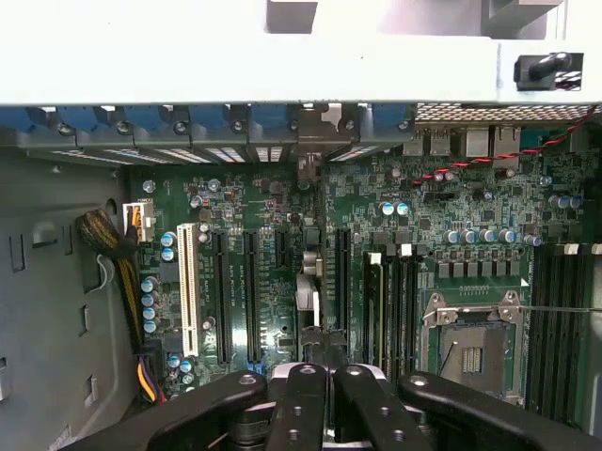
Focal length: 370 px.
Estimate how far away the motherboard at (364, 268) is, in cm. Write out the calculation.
Physical size ≈ 31.6 cm
Edges: (138, 256), (584, 281)
Apparent size = √((584 - 138)² + (281 - 256)²) = 447 px
Distance from the camera = focal length · physical size / apparent size = 370 · 31.6 / 447 = 26.2 cm
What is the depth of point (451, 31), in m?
0.26
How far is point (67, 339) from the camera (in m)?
0.17
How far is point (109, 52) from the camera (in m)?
0.09
